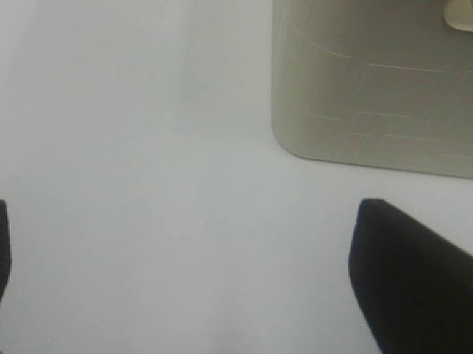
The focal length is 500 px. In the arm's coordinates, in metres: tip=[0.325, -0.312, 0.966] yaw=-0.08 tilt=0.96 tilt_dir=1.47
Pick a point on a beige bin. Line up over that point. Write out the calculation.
Beige bin: at (380, 62)
Going straight down, the gripper lands: below the picture
Gap right in the picture ≈ 0.130 m
Gap up in the picture ≈ 0.151 m
Picture right, in the arm's axes = (cos(yaw), sin(yaw)) = (cos(-0.08), sin(-0.08)) = (0.997, -0.080)
Picture up, in the arm's axes = (-sin(yaw), cos(yaw)) = (0.080, 0.997)
Move = gap right × picture right + gap up × picture up = 0.130 × (0.997, -0.080) + 0.151 × (0.080, 0.997) = (0.142, 0.140) m
Goal = tip + move = (0.325, -0.312) + (0.142, 0.140) = (0.467, -0.172) m
Length of the move = √(0.142² + 0.140²) = 0.199 m
Lined up before moving (within 0.02 m)? 0.199 ≥ 0.02, so no
